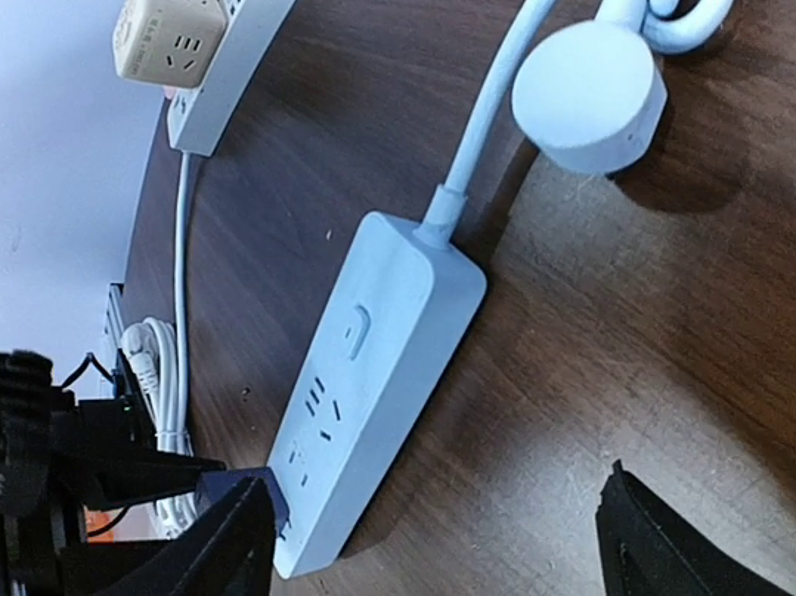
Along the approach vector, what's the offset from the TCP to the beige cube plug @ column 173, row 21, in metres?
Approx. 0.217 m.
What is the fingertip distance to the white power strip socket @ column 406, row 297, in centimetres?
6.9 cm from the fingertips.
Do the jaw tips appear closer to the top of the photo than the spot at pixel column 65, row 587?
Yes.
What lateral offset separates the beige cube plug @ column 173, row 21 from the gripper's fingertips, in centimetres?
15.2 cm to the left.
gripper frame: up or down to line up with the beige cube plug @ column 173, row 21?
Move the gripper up.
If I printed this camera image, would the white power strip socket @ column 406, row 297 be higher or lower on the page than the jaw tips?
The white power strip socket @ column 406, row 297 is higher in the camera image.
